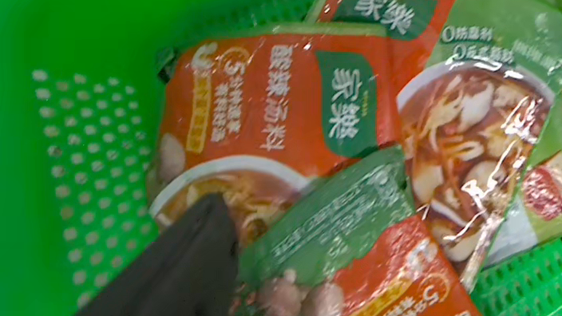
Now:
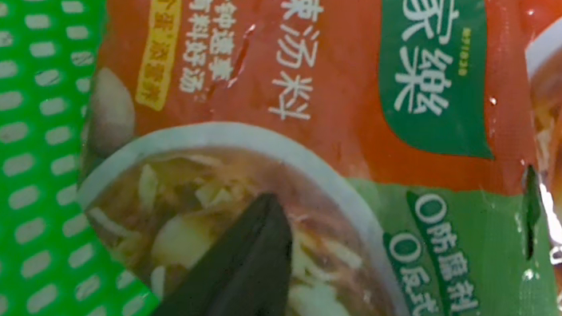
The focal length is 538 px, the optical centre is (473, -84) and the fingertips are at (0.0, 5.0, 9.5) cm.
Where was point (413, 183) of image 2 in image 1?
[340, 174]
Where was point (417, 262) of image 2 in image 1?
[344, 214]
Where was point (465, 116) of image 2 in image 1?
[366, 136]
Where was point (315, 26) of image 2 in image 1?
[285, 98]
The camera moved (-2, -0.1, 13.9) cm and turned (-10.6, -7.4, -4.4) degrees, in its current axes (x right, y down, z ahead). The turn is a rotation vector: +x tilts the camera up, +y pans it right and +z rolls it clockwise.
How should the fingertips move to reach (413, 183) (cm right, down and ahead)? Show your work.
Match in image 1: (340, 174)
Lens distortion: small, but non-square pixels can throw off triangulation
Depth by eye ~ 12.2 cm
Right of the camera ~ -1.4 cm
Down from the camera ~ 5.7 cm
From the fingertips = (right, down, depth) - fingertips = (-1.4, 5.7, 12.2) - (0.0, 5.0, 9.5) = (-1.4, 0.7, 2.7) cm
If I closed now, would that point be between the fingertips? no
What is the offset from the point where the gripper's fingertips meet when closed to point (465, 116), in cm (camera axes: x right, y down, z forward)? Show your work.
Match in image 1: (366, 136)
Lens distortion: small, but non-square pixels can throw off triangulation
Depth by eye ~ 12.4 cm
Right of the camera ~ -0.2 cm
Down from the camera ~ 4.3 cm
From the fingertips = (right, down, depth) - fingertips = (-0.2, 4.3, 12.4) - (0.0, 5.0, 9.5) = (-0.2, -0.7, 2.9) cm
If I closed now, would that point be between the fingertips? no
